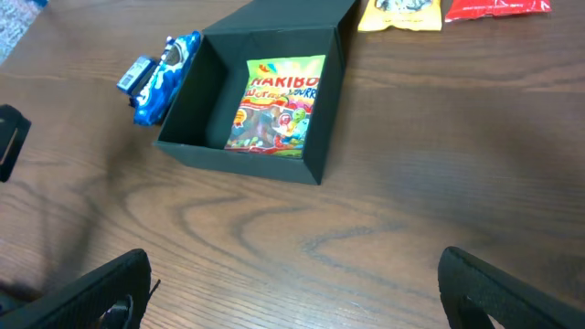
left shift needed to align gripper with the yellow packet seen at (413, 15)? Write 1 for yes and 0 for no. 0
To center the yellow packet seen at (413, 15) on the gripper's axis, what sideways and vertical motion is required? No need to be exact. Right: 0.17 m and up: 0.09 m.
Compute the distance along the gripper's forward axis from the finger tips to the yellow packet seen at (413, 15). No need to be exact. Around 0.39 m.
